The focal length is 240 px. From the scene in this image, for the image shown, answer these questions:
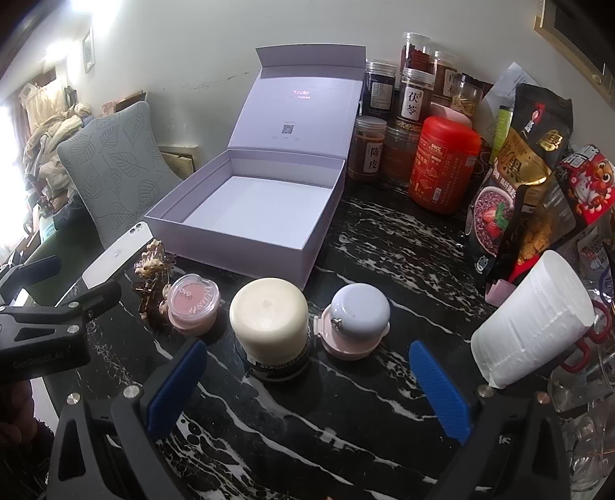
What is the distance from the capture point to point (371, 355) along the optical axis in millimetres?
207

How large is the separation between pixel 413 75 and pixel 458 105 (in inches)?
4.37

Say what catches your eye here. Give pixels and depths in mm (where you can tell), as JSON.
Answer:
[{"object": "white phone", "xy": [117, 256], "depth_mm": 288}, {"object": "pink blush pot", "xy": [194, 305], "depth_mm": 208}, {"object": "cream-capped black bottle", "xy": [271, 317], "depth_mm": 147}, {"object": "white pouch", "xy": [534, 323]}, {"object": "red canister", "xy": [442, 165], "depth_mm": 316}]

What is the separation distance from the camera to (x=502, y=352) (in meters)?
0.157

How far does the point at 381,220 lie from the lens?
35.6 cm

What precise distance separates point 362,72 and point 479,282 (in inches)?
16.82

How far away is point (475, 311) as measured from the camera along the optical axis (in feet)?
0.781

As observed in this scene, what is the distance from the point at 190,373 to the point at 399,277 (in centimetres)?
25.1

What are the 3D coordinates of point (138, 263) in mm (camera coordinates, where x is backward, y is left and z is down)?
(-246, 210, 13)

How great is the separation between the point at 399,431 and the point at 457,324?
0.453 feet

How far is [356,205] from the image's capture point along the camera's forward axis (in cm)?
38.3

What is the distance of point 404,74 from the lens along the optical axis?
1.074 ft

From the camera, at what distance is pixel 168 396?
0.064 meters

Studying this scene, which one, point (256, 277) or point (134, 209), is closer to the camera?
point (256, 277)

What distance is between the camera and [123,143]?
0.682m

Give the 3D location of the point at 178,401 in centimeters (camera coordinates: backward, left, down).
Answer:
(-7.1, 5.0, 5.7)

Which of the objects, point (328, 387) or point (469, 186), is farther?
point (469, 186)

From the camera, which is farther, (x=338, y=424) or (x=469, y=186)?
(x=469, y=186)
